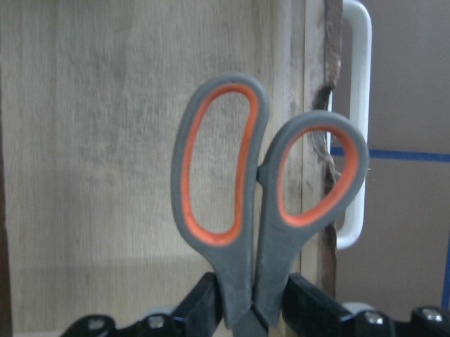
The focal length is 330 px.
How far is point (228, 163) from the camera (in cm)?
24.8
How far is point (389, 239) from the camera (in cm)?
38.5
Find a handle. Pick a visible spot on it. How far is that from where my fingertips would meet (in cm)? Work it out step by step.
Where the fingertips would meet: at (250, 286), depth ~ 16.0 cm
Handle: at (228, 249), depth ~ 13.2 cm
Ahead = object depth - fingertip depth = 13.2 - 16.0 = -2.8 cm
Right of the fingertips ~ -1.1 cm
Down from the fingertips ~ -2.5 cm
Total distance = sqrt(ahead**2 + right**2 + down**2) = sqrt((-2.8)**2 + (-1.1)**2 + (-2.5)**2) = 3.9 cm
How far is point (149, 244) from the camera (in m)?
0.245
